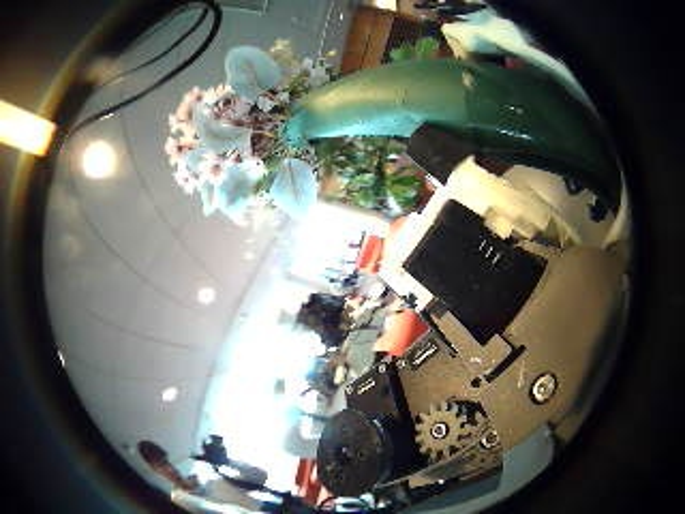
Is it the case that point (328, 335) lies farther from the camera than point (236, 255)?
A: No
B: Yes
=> A
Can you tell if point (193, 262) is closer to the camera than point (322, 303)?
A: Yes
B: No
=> B
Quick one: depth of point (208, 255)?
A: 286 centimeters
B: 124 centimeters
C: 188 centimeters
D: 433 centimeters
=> C
